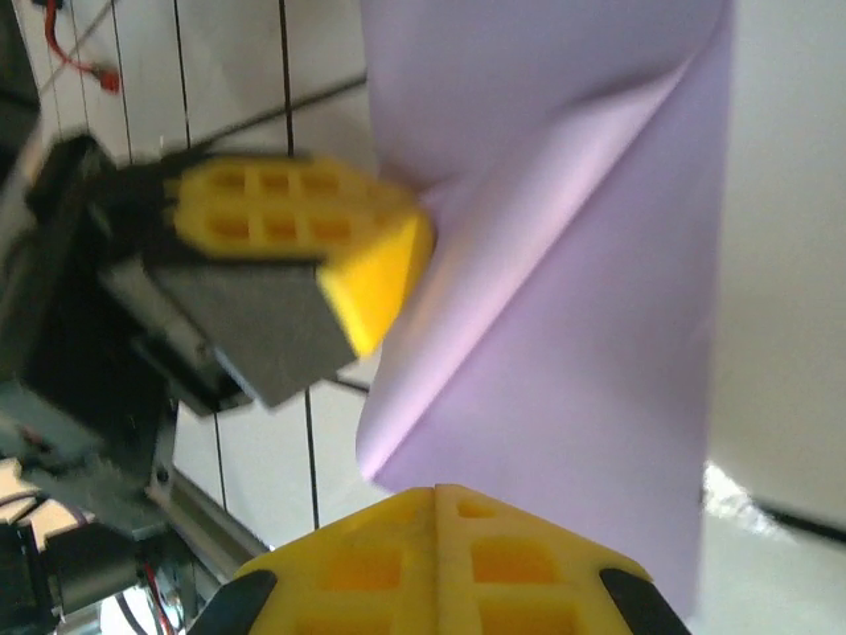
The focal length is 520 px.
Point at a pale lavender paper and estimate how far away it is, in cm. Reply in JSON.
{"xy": [557, 128], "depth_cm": 11.0}
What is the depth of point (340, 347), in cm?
13.3
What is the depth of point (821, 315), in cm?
8.6
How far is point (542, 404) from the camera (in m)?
0.129
